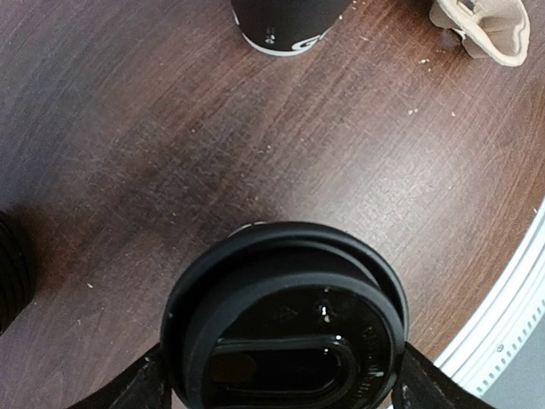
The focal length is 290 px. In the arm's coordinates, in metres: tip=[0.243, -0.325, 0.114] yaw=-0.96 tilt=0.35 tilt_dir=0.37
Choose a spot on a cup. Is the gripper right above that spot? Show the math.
Cup: pixel (278, 27)
Spot straight below the gripper: (283, 361)
Error right in the image ≈ 0.001 m
Error up in the image ≈ 0.148 m
Image right, in the arm's axes = (cos(yaw), sin(yaw)) = (cos(-0.96), sin(-0.96)) = (0.574, -0.819)
Image up, in the arm's axes = (-sin(yaw), cos(yaw)) = (0.819, 0.574)
Move = error right × image right + error up × image up = 0.001 × (0.574, -0.819) + 0.148 × (0.819, 0.574) = (0.122, 0.084) m
New position = tip + move = (0.243, -0.325) + (0.122, 0.084) = (0.365, -0.241) m
Length of the move = √(0.122² + 0.084²) = 0.148 m
Lined up (within 0.02 m)? 0.148 ≥ 0.02, so no
